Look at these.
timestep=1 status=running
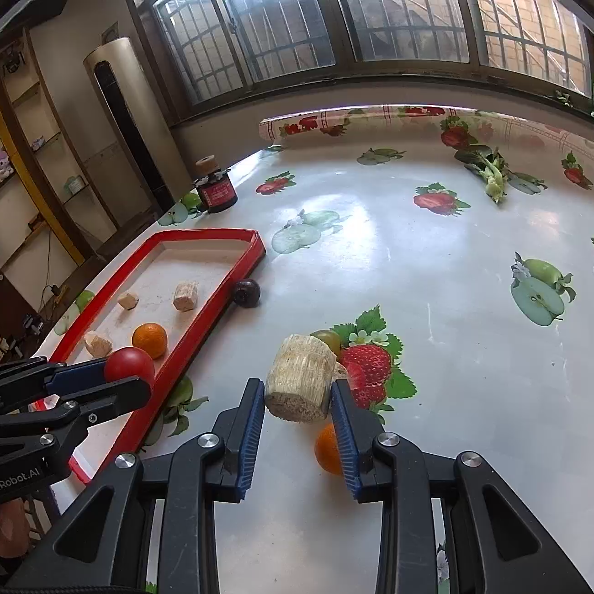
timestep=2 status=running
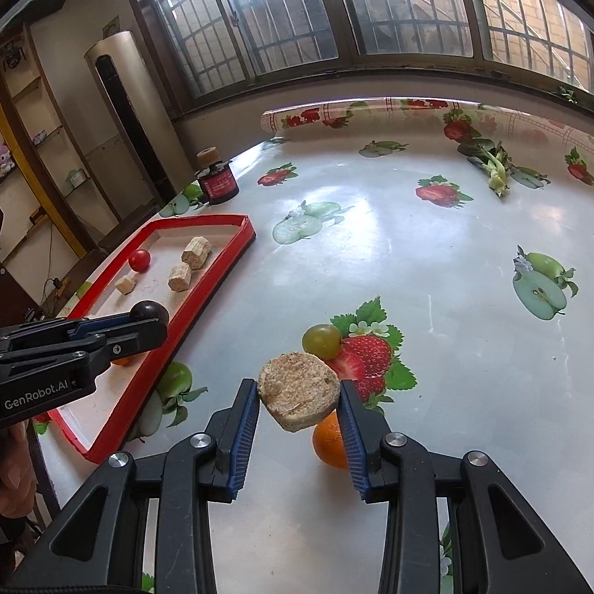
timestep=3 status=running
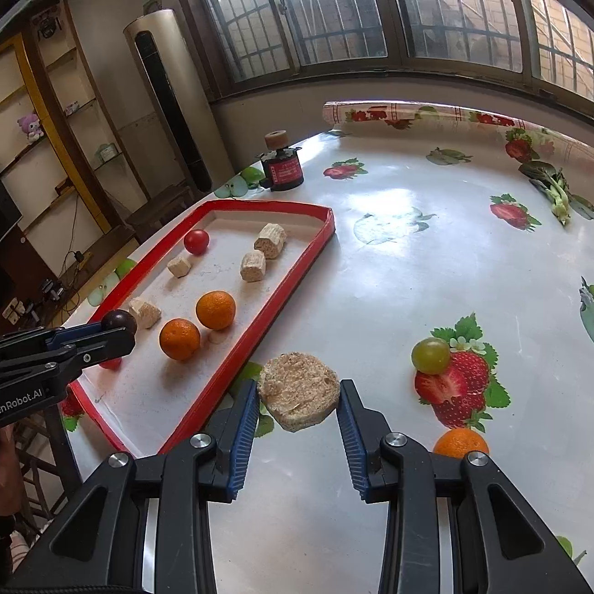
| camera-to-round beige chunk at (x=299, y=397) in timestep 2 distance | 4.3 inches. |
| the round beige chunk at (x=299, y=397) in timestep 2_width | 1.2 inches. |
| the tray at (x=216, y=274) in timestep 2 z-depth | 10.6 inches. |
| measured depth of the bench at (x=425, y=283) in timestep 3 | 9.0 inches. |
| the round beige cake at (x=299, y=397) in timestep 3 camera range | 4.3 inches. |
